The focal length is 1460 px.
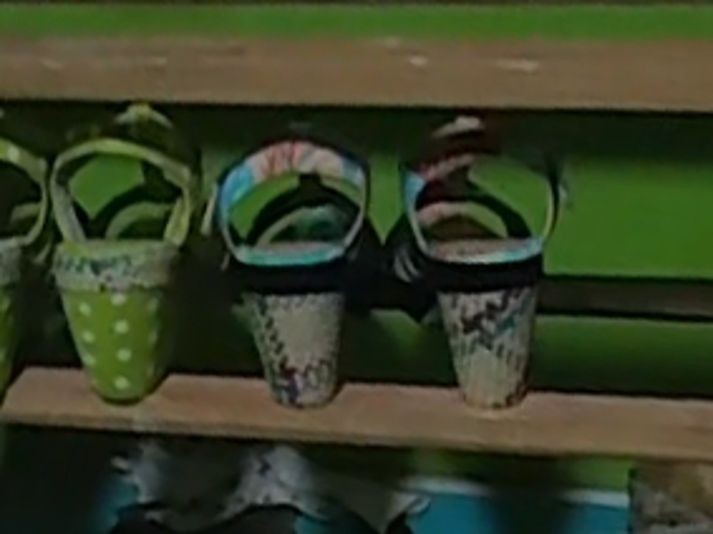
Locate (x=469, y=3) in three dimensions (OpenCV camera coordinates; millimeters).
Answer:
(65, -151, 839)

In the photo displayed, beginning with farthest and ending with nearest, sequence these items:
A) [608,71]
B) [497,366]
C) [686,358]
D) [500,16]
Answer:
[686,358]
[500,16]
[497,366]
[608,71]

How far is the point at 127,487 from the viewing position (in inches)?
46.51

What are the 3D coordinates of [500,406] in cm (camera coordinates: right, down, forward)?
(7.6, 7.4, 77.2)

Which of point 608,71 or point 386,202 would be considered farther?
point 386,202

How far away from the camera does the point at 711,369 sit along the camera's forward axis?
3.208 feet

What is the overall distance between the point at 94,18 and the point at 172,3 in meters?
0.06

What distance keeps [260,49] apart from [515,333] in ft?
0.64

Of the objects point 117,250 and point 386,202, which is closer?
point 117,250

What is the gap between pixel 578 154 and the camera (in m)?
0.98

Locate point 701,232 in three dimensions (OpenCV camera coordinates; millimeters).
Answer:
(263, -26, 1119)

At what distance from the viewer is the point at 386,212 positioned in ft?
2.90

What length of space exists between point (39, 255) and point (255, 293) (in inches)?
6.51

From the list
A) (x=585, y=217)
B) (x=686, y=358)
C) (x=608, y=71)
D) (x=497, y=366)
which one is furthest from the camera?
(x=585, y=217)

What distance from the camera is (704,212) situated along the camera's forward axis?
1085mm

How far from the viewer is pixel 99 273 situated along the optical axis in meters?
0.75

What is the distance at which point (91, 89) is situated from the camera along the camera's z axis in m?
0.73

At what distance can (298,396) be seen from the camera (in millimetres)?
781

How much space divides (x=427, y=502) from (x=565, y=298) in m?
0.28

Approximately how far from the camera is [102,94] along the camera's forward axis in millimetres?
734

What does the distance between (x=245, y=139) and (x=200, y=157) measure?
1.57 inches

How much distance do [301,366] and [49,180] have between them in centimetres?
17.4

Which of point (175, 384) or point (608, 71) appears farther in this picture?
point (175, 384)
